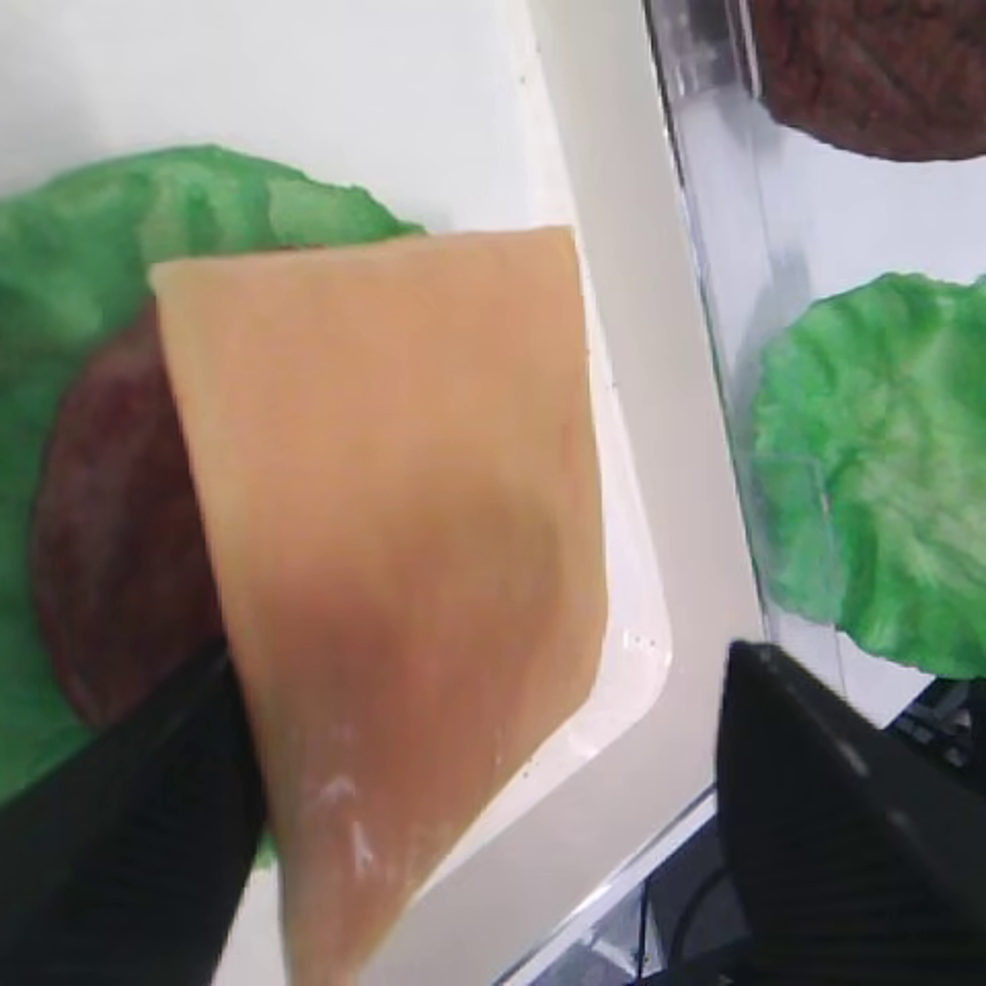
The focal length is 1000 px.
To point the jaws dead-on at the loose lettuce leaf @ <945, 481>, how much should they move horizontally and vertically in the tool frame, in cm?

11.8 centimeters to the right, 3.2 centimeters down

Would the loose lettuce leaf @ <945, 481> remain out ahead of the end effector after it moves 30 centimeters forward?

No

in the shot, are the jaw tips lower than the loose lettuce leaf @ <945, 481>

Yes

